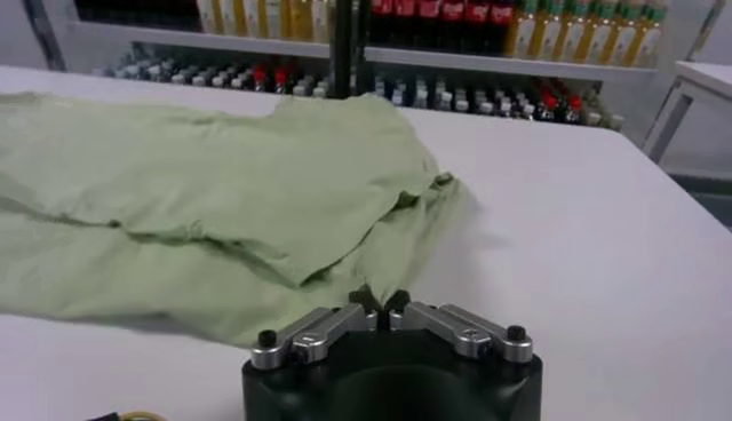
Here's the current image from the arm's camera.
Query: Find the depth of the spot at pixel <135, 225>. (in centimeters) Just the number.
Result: 29.1
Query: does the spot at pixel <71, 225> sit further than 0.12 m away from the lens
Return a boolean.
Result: true
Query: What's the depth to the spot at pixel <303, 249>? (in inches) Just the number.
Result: 11.1
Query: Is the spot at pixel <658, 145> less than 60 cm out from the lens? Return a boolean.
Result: false
